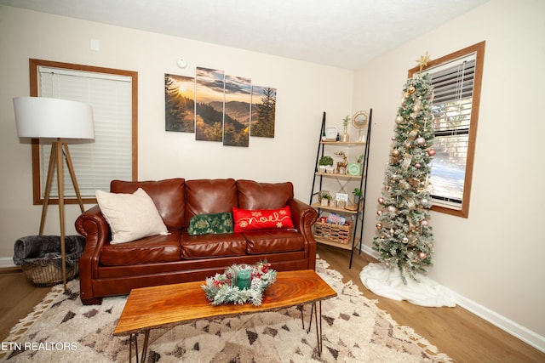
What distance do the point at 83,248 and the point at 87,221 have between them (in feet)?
3.05

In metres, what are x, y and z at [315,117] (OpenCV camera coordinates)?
(0.67, -1.00, 3.71)

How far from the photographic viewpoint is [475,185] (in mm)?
2199

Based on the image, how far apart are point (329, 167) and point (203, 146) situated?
1.78 m

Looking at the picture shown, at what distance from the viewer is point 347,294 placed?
236 cm

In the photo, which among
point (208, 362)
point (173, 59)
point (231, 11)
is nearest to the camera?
point (208, 362)

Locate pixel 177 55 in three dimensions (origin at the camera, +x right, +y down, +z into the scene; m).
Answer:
(-1.20, -1.59, 3.01)

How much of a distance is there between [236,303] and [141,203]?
1.54m

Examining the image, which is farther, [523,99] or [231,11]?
[231,11]

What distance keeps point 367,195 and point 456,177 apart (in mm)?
1291

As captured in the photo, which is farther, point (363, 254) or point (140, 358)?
point (363, 254)

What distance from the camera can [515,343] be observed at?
1803 millimetres

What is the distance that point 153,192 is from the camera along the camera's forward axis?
267cm

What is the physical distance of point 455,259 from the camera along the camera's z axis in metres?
2.37

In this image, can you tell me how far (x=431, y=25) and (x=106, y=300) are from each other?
4199 millimetres

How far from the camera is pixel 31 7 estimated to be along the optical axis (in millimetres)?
2471

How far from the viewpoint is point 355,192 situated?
3.19 metres

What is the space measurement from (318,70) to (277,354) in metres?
3.61

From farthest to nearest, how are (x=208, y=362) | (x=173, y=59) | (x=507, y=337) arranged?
(x=173, y=59)
(x=507, y=337)
(x=208, y=362)

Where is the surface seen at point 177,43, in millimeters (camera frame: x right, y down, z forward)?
(-1196, -1738, 2996)

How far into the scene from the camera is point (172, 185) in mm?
2777

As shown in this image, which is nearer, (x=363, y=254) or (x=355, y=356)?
(x=355, y=356)

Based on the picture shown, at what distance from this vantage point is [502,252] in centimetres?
200
